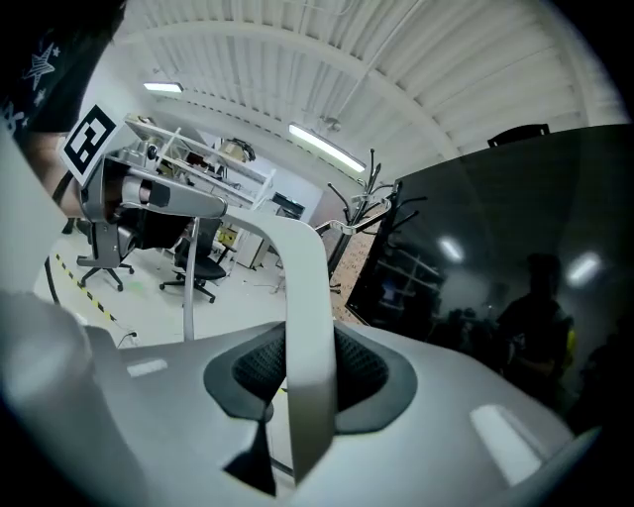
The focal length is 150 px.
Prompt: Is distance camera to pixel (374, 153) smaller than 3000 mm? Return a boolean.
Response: True

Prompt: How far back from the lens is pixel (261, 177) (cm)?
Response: Around 204.6 cm.

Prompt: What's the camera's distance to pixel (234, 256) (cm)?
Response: Around 233.9 cm.

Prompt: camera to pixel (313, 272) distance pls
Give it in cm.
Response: Around 10.7 cm.

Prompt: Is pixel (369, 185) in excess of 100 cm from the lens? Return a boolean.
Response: False

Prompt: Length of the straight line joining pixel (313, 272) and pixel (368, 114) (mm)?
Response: Around 2026 mm.

